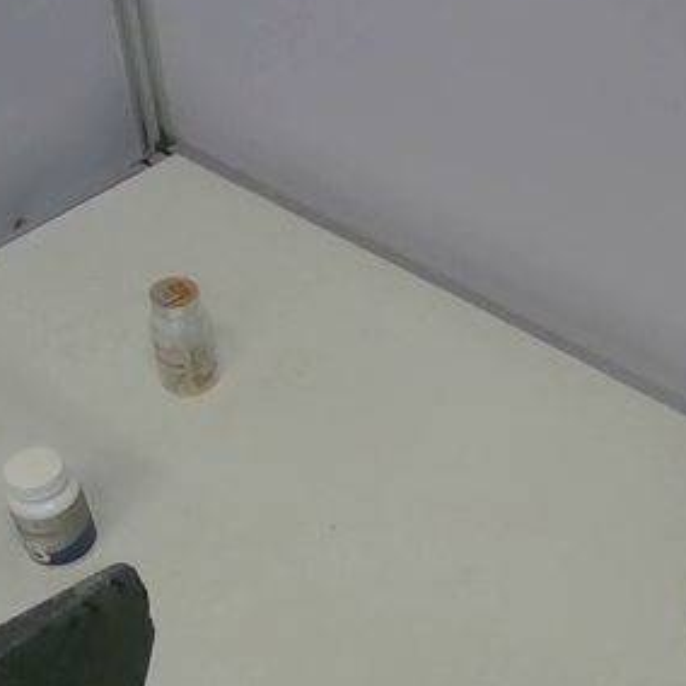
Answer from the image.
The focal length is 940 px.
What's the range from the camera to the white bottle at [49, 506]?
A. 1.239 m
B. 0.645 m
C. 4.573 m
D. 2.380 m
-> B
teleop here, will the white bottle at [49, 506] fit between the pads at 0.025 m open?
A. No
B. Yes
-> A
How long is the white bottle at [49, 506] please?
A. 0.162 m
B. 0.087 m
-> B
